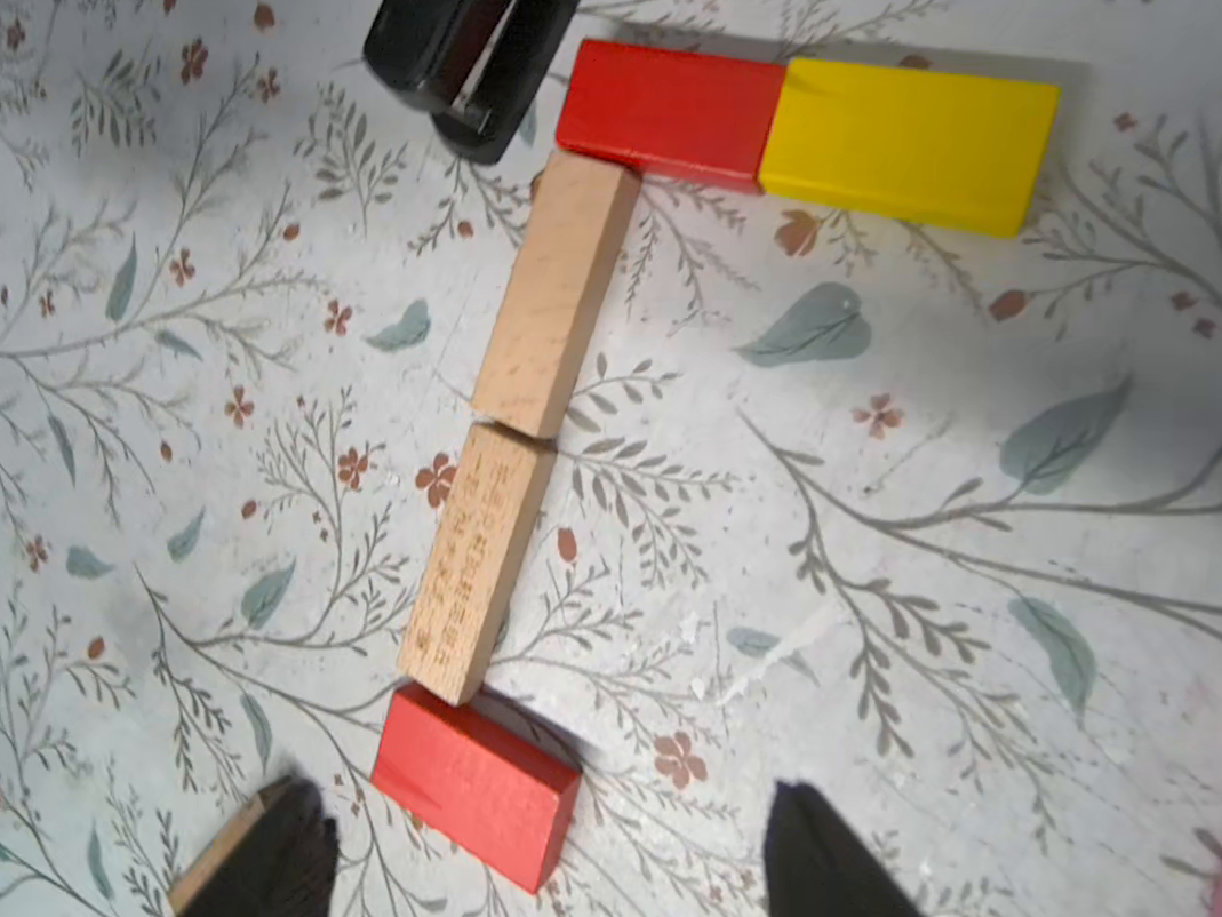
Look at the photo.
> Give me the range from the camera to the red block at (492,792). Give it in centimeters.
21.9 cm
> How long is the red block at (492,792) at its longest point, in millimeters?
62 mm
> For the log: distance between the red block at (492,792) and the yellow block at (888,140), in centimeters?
19.4 cm
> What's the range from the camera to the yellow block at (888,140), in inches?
7.3 in
